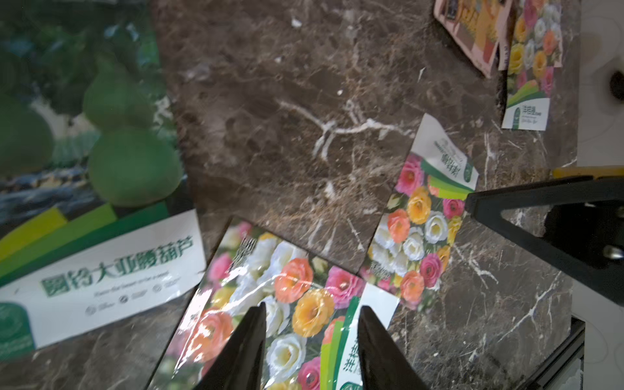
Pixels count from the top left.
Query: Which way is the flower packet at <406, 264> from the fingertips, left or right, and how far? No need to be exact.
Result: 0.10 m right
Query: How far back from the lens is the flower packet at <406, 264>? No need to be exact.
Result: ~0.23 m
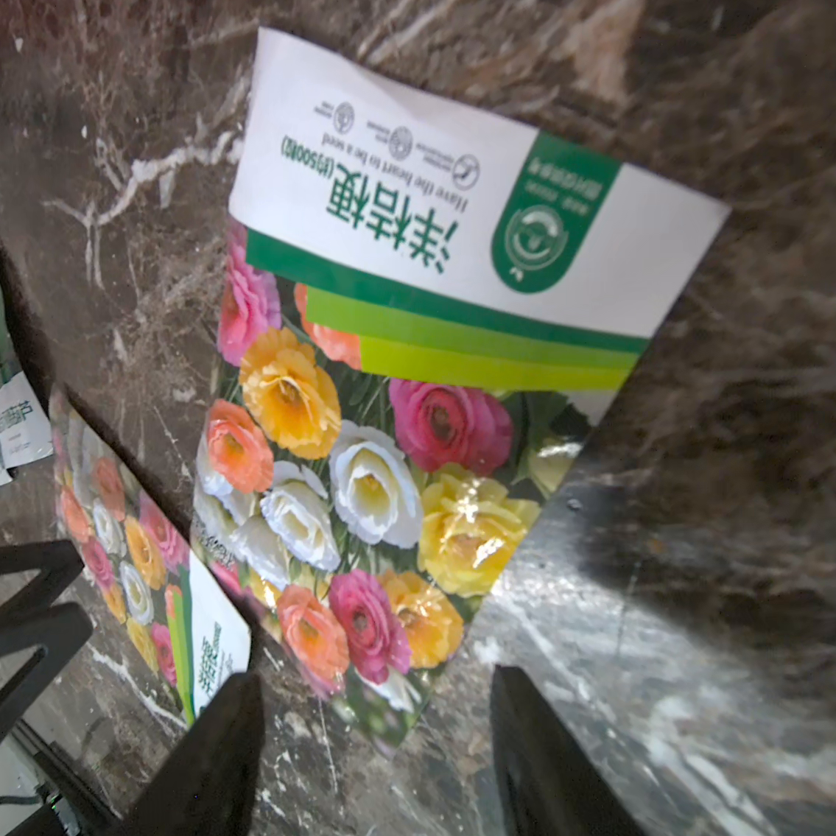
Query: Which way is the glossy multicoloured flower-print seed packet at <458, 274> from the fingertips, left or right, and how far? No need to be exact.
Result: 0.02 m right
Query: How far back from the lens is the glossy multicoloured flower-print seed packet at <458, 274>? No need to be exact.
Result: ~0.11 m
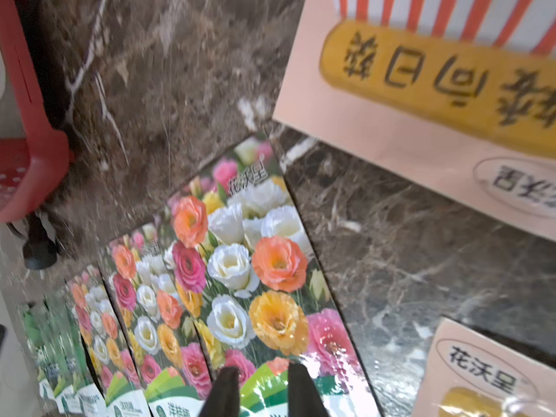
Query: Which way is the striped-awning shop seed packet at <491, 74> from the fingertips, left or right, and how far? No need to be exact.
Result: 0.07 m right
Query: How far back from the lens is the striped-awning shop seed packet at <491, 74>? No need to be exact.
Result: ~0.09 m
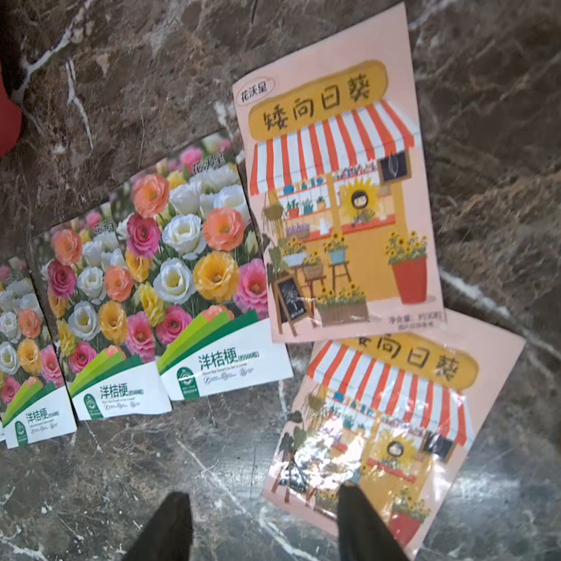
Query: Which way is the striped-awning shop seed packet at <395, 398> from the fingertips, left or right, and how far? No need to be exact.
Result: 0.08 m right
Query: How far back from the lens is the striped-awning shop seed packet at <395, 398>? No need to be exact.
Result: ~0.23 m
